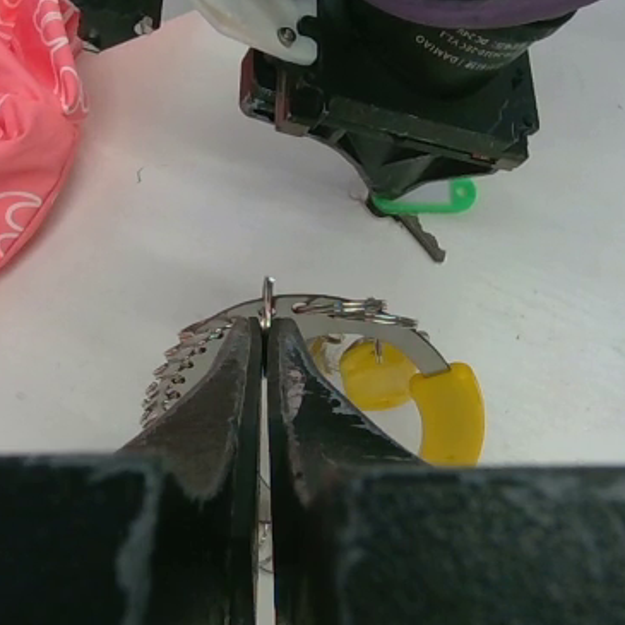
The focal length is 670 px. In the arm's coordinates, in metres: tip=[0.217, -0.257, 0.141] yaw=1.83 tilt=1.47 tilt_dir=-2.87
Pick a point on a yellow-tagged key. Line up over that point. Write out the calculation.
Yellow-tagged key: at (446, 396)
Where the gripper would land: (324, 481)
Error right in the image ≈ 0.041 m
Error up in the image ≈ -0.001 m
Image right, in the arm's axes = (cos(yaw), sin(yaw)) = (cos(1.83), sin(1.83)) = (-0.256, 0.967)
Image up, in the arm's axes = (-sin(yaw), cos(yaw)) = (-0.967, -0.256)
Move = error right · image right + error up · image up = 0.041 · (-0.256, 0.967) + (-0.001) · (-0.967, -0.256) = (-0.010, 0.040) m
New position = tip + move = (0.217, -0.257) + (-0.010, 0.040) = (0.207, -0.217) m
Distance to move = √((-0.010)² + 0.040²) = 0.041 m
Lined up before the move (within 0.02 m)? 0.041 ≥ 0.02, so no
